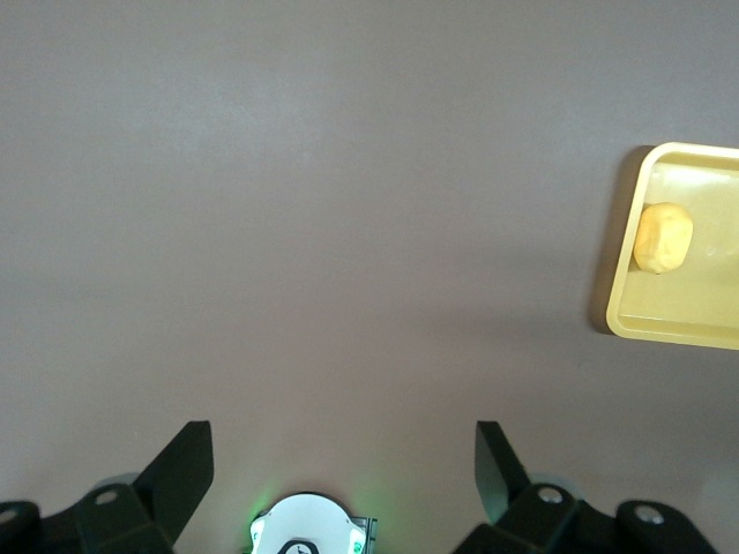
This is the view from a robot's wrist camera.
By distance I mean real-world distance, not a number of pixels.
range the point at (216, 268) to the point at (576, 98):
21in
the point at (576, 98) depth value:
23in
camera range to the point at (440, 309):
25in
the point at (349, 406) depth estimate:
27in
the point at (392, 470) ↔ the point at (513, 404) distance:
8in
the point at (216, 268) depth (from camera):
25in
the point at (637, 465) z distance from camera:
27in
